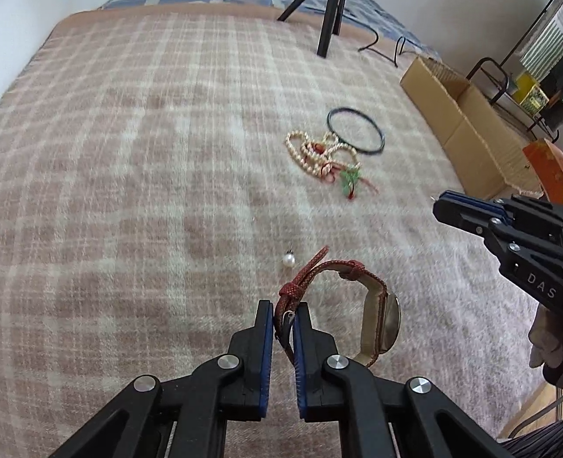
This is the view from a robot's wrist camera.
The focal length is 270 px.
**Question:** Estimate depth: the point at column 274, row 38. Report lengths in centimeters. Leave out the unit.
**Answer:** 34.2

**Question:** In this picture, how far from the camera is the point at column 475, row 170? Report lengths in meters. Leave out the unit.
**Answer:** 0.264

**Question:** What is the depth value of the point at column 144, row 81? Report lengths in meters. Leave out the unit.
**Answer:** 0.234

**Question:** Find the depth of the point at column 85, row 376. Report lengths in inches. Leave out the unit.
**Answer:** 4.6

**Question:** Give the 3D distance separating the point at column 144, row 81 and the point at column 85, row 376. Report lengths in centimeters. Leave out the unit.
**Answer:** 28.0

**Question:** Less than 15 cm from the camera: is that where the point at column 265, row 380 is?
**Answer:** yes

